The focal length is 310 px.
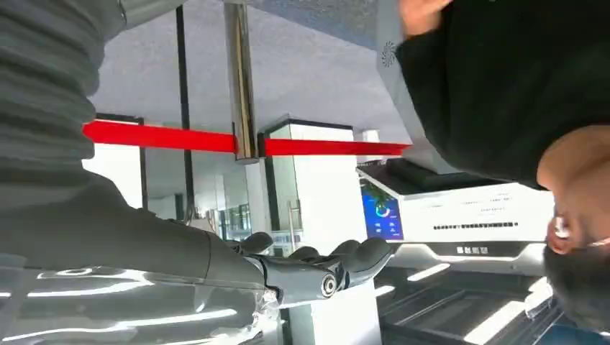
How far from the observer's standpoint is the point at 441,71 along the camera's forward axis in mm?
668

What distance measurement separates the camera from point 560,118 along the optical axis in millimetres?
506
